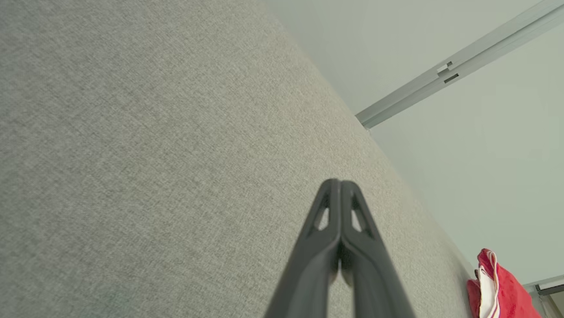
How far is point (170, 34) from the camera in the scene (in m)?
0.240

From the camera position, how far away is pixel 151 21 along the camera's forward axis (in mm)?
233

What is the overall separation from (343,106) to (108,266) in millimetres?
334

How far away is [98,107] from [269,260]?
0.131 meters

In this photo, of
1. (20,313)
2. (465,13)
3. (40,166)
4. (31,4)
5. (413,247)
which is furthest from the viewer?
(465,13)

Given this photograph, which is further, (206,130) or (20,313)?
(206,130)

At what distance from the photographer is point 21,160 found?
0.147m

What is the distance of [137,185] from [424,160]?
799 millimetres

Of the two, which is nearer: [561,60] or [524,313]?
[524,313]

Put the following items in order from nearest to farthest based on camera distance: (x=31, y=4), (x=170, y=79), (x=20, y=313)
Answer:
(x=20, y=313) < (x=31, y=4) < (x=170, y=79)

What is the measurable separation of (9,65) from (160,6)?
116 mm

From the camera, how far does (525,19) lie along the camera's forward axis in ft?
1.858

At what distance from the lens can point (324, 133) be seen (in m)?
0.335

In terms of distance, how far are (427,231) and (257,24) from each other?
35.9 cm

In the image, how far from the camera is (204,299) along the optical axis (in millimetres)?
173

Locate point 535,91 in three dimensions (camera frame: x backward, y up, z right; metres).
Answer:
(-0.645, 0.157, 0.575)

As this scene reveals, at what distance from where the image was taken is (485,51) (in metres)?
0.623

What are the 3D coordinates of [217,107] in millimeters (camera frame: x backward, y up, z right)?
(-238, 37, -46)

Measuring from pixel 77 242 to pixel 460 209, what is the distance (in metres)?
0.990

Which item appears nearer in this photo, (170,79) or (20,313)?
(20,313)

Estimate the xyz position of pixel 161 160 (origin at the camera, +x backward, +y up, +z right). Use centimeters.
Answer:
(-19.0, -0.1, -6.7)

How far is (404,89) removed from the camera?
715 mm

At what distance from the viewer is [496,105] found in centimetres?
68.8
